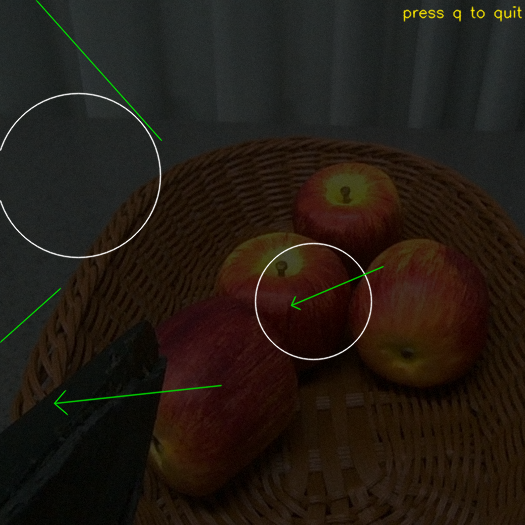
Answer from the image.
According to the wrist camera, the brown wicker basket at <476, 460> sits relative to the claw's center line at 13.8 cm down.
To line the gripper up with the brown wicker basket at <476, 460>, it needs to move 6.1 cm right.
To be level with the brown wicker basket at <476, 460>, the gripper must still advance 6.8 cm.
